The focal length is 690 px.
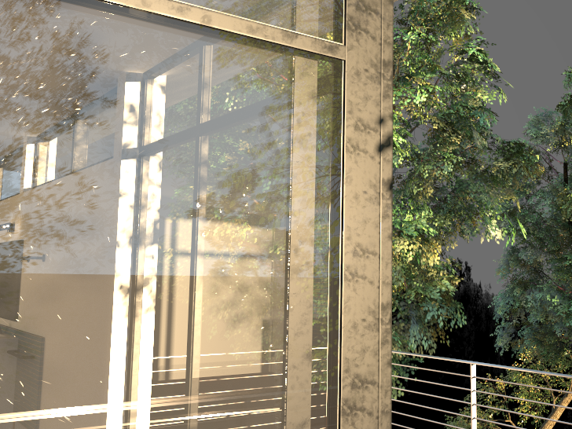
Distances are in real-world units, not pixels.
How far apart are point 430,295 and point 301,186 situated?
7.21 m

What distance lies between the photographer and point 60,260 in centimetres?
172

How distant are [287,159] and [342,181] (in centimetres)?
21

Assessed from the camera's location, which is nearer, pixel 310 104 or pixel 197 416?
pixel 197 416

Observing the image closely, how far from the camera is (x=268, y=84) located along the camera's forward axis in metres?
2.06

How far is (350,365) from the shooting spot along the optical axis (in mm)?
2146

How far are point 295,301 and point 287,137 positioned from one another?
0.49m

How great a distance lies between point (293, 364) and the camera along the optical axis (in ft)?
6.71

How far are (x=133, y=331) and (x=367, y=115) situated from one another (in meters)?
1.00

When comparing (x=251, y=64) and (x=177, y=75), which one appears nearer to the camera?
(x=177, y=75)

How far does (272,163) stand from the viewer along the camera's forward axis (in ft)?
6.72

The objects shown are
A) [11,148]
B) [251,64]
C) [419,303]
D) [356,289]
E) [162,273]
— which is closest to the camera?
[11,148]

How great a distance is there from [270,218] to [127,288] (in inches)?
18.0

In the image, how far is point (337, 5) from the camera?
2218 millimetres

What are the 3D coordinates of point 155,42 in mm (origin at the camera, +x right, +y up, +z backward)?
(-348, 460, -1880)

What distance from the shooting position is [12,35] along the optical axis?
66.6 inches

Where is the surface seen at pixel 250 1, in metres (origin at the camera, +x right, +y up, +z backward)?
(-0.10, 0.63, -2.04)

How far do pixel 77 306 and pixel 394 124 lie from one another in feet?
25.1

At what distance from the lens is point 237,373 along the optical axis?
6.40 ft

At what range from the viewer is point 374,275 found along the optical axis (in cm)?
222

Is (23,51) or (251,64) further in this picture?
(251,64)

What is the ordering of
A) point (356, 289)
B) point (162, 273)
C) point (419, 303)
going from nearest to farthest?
point (162, 273), point (356, 289), point (419, 303)

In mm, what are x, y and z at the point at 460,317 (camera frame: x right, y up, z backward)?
(2279, -1347, -9002)
